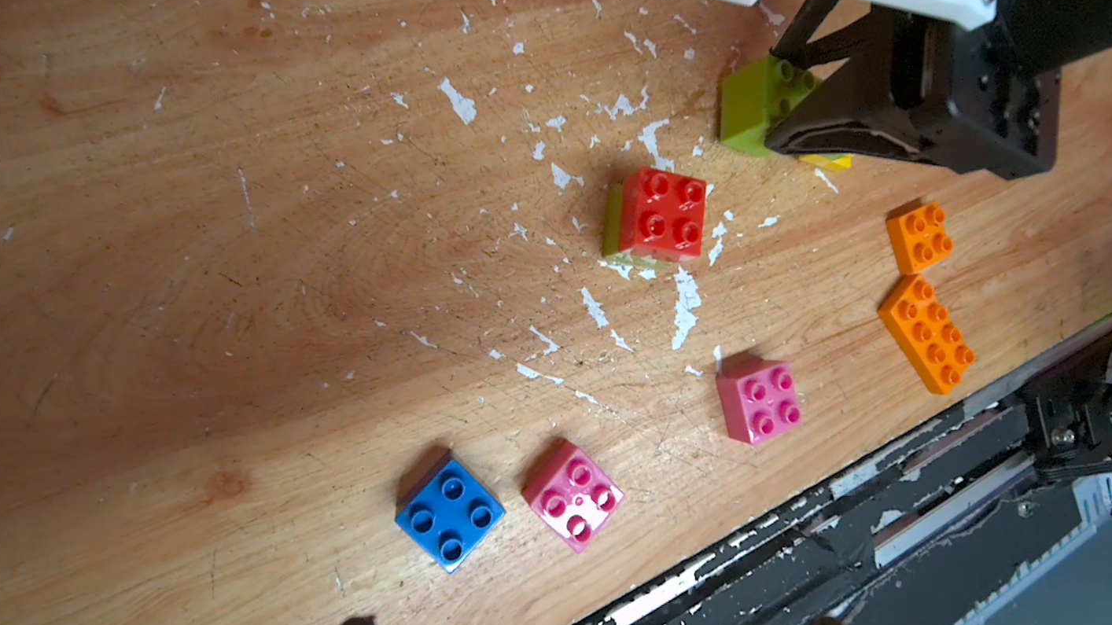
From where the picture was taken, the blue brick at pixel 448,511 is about 8.4 in away.
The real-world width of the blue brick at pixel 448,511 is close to 1.3 in.
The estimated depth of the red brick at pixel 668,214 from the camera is 8.8 in.
